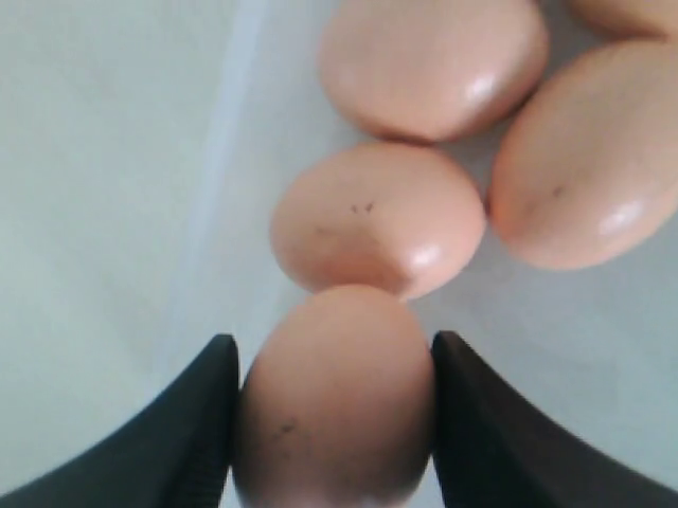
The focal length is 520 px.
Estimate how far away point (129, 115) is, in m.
0.189
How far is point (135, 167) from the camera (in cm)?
18.9
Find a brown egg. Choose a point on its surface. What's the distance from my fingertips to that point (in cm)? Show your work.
Where the fingertips would meet: pixel (335, 370), depth ≈ 12.0 cm
Brown egg: pixel (387, 216), depth ≈ 12.2 cm
Forward = object depth - fingertip depth = 12.2 - 12.0 = 0.2 cm
Right of the fingertips ≈ 1.2 cm
Down from the fingertips ≈ -3.6 cm
Straight-line distance = √(forward² + right² + down²) = √(0.2² + 1.2² + (-3.6)²) = 3.8 cm
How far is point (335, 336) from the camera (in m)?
0.099
